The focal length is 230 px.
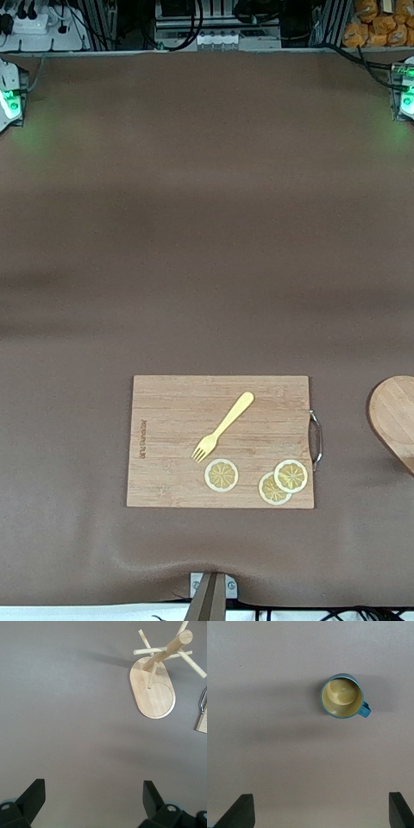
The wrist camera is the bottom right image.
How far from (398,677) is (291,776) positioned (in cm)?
36.2

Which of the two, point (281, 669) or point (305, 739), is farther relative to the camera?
point (305, 739)

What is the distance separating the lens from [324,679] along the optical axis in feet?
1.701

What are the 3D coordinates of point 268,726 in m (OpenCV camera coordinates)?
(-0.101, 0.004, 0.576)

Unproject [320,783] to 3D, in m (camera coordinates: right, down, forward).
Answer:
(0.027, 0.152, 0.603)

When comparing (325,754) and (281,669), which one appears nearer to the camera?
(281,669)

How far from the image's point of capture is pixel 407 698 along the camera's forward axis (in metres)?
0.502

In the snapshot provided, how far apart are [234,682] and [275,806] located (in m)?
0.342

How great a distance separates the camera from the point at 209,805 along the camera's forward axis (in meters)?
0.676

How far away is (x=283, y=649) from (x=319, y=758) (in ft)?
0.901

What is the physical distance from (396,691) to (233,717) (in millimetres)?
392

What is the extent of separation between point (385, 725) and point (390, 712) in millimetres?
35

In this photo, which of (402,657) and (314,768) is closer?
(402,657)

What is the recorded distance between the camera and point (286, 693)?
1.780 feet

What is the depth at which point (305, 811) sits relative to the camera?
637 millimetres

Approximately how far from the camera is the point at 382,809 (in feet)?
1.969

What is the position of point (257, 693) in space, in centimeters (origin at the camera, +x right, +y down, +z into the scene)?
(-12.2, -7.3, 55.4)

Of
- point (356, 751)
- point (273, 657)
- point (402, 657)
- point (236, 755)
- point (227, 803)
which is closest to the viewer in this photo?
point (402, 657)

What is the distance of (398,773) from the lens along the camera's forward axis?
562mm

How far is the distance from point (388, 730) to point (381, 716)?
39 millimetres

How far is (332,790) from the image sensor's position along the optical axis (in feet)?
1.983

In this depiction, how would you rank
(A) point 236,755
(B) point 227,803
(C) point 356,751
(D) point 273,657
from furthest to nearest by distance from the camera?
(B) point 227,803 > (A) point 236,755 > (C) point 356,751 > (D) point 273,657

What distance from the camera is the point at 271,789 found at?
0.631 m
